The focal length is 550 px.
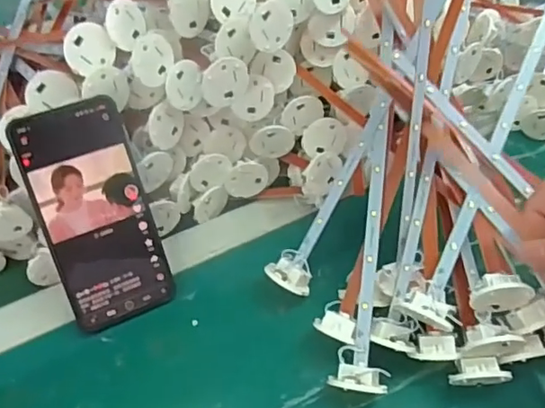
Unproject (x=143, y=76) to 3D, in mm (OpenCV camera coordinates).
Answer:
(-96, -94, 398)

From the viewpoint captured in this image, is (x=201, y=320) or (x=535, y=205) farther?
(x=201, y=320)

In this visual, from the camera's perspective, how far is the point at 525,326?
368mm

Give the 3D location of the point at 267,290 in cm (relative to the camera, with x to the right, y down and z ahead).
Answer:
(-0.4, 7.1, 44.6)

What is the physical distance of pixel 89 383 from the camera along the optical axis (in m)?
0.380

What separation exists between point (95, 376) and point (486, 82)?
1.504ft

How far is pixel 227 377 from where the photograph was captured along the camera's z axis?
1.292 ft

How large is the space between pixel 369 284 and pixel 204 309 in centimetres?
12.9

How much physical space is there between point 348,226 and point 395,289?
7.9 cm

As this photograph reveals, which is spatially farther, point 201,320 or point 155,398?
point 201,320

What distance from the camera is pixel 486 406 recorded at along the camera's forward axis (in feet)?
1.278

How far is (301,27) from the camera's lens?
0.463 meters

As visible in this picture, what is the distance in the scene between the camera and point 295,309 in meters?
0.436

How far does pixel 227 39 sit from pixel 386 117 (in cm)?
13.3

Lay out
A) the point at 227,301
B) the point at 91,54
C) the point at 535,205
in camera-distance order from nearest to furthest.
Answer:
1. the point at 535,205
2. the point at 91,54
3. the point at 227,301

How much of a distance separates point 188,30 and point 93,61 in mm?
76

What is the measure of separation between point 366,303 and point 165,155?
196 mm

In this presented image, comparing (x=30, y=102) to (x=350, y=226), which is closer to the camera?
(x=30, y=102)

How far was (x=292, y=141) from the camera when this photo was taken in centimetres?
48.3

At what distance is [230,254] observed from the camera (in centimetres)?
46.7

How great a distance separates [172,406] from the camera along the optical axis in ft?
1.246

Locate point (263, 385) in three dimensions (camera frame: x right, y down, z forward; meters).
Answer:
(-0.007, 0.130, 0.392)

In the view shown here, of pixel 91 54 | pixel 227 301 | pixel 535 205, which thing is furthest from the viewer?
pixel 227 301
